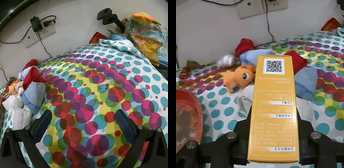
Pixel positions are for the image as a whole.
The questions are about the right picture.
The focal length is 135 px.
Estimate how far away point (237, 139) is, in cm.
7.3
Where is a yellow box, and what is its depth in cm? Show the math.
Position in the image: (273, 110)
Edges: (251, 109), (297, 109)
Apparent span = 297 − 251 = 46 px
Physical span ≈ 2.9 cm
Distance from the camera = focal length × physical span ÷ apparent span = 135 × 2.9 ÷ 46 = 8.5 cm
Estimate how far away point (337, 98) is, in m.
0.250
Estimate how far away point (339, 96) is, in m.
0.252
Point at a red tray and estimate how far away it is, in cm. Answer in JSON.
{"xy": [192, 108], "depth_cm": 29.0}
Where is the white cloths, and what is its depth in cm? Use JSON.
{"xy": [246, 99], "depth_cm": 22.5}
